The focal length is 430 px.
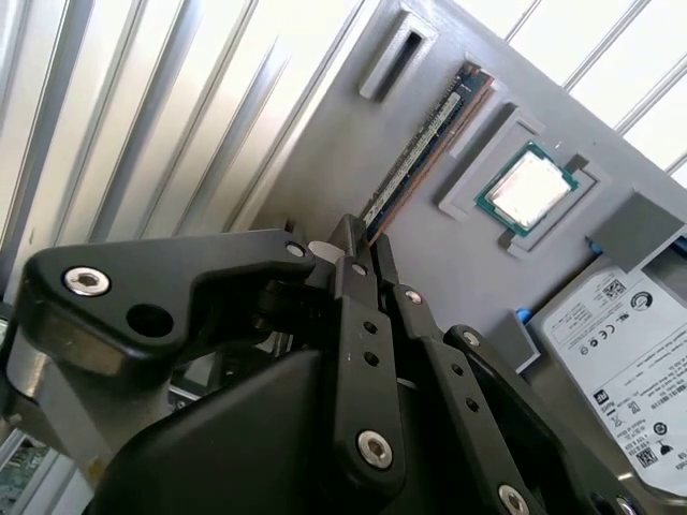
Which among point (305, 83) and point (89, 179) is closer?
point (305, 83)

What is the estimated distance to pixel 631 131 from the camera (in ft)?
0.69

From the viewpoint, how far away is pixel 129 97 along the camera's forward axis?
0.649ft

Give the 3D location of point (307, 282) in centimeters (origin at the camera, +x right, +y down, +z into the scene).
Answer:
(-0.9, 0.7, 11.5)

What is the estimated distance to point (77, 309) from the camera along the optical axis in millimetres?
60

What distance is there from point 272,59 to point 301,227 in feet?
0.27

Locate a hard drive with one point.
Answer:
[623,353]

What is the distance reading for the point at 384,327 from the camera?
97 mm

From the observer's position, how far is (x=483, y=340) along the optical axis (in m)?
0.12

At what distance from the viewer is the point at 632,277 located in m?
0.21

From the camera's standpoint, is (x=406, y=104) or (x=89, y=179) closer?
(x=406, y=104)

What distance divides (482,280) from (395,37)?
0.14 meters

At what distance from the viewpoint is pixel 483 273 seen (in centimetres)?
24.4

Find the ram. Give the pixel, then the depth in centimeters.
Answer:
(420,150), 14.2 centimeters

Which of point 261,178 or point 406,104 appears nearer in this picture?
point 406,104

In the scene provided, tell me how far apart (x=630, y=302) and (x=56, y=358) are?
0.23 meters

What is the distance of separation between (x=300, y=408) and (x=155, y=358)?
2.5 cm

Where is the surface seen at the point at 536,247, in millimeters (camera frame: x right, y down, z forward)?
(102, -5, 223)

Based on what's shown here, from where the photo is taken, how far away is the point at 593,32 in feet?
0.61

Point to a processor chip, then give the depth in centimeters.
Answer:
(526,193), 20.7 centimeters
